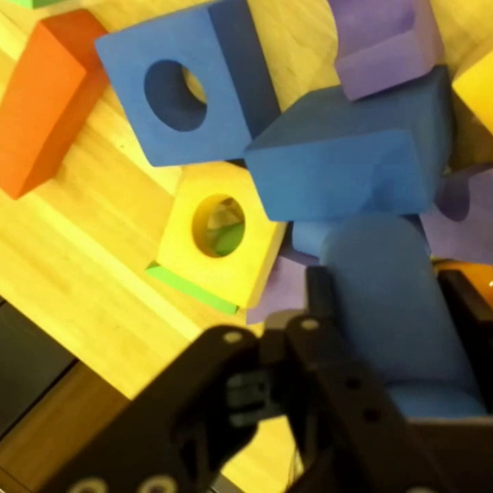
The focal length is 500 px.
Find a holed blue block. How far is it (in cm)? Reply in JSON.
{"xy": [220, 96], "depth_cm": 24.8}
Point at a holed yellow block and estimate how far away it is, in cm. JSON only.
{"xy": [227, 276], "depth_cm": 28.9}
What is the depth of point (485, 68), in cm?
19.7
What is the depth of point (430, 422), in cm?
9.6
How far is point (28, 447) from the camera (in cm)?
211.4
